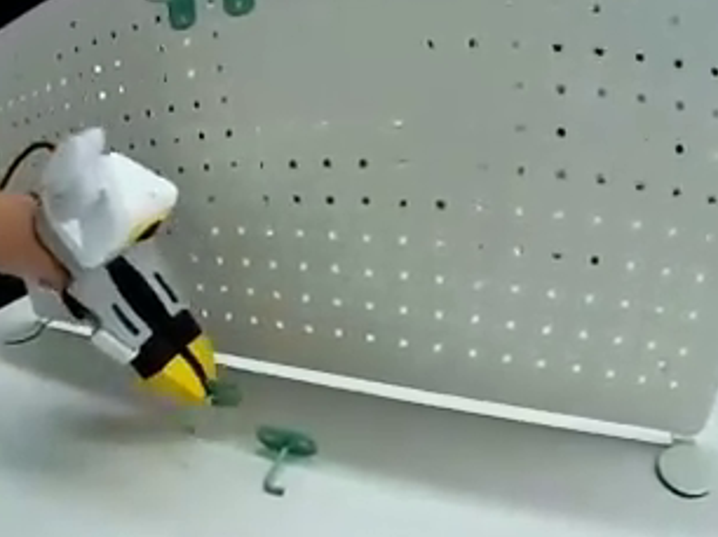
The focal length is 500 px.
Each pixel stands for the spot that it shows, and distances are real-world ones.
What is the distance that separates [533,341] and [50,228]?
0.324 metres

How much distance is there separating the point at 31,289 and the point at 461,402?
0.516 meters

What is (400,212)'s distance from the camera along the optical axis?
0.334 metres

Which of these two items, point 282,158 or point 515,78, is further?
point 282,158

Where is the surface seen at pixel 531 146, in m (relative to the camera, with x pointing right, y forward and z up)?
(0.108, 0.289, 0.076)

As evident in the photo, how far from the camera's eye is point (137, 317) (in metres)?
0.308

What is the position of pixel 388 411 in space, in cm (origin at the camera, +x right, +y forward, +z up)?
(2.4, 36.5, -10.7)

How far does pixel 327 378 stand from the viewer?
0.401 metres

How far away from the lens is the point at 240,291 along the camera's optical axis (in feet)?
1.322

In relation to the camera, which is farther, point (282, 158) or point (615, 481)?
point (282, 158)

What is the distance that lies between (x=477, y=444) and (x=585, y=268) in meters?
0.140

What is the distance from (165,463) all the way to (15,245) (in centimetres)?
18.5

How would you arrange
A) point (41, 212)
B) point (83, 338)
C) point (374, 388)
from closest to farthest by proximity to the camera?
point (41, 212) < point (374, 388) < point (83, 338)

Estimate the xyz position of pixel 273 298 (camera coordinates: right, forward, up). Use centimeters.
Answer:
(-6.8, 39.4, -2.4)

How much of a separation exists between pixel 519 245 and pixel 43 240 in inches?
12.03

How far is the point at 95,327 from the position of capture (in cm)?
29.0

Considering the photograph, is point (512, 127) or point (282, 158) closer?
point (512, 127)

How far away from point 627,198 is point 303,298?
24.8 centimetres

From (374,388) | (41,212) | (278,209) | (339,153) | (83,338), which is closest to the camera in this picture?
(41,212)

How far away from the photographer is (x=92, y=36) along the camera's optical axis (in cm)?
36.2

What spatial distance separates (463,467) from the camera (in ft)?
0.998

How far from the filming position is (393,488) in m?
0.287

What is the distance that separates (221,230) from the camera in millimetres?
388
